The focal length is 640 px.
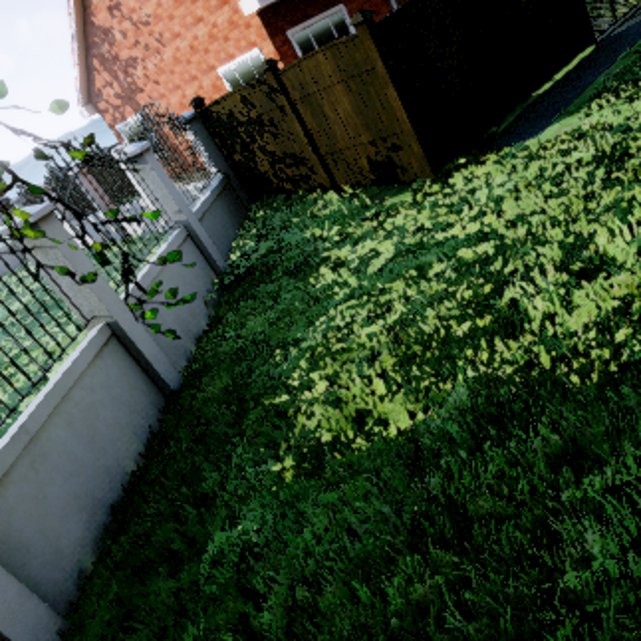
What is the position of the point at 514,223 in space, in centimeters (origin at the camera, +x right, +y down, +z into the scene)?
(238, -117, 746)

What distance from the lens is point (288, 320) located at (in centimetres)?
843

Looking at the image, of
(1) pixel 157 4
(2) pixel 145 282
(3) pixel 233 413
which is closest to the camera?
(3) pixel 233 413

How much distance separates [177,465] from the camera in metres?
6.51

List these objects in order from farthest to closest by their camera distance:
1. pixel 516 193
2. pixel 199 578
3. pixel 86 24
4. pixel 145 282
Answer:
pixel 86 24
pixel 145 282
pixel 516 193
pixel 199 578

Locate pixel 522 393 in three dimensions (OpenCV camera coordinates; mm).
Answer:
(1522, 551, 4527)

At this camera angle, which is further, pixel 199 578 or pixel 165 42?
pixel 165 42

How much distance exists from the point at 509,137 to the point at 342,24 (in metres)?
7.44

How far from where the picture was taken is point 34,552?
544 cm

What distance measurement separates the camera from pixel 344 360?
259 inches

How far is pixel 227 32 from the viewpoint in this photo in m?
16.1

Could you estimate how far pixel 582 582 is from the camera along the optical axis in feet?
9.47

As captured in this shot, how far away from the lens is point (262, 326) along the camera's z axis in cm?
877

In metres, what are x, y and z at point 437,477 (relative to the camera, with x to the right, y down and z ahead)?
(0.81, 1.07, 4.19)

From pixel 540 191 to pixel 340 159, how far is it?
4.76 meters

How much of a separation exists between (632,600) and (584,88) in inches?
403

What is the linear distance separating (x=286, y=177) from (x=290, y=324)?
226 inches

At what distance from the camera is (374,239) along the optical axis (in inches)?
380

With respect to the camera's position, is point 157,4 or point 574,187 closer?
point 574,187

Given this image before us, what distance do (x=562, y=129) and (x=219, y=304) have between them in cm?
617

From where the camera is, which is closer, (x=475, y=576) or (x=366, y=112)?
(x=475, y=576)

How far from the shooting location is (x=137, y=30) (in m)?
18.6

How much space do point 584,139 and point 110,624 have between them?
26.1 feet
